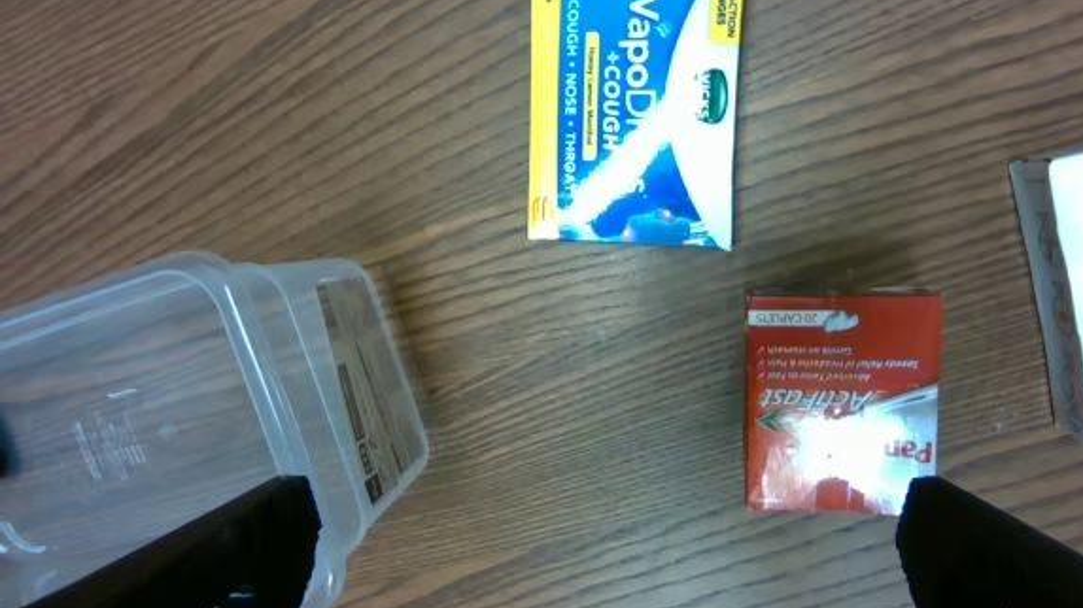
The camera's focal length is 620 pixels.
The width of the red box is 6.8 centimetres.
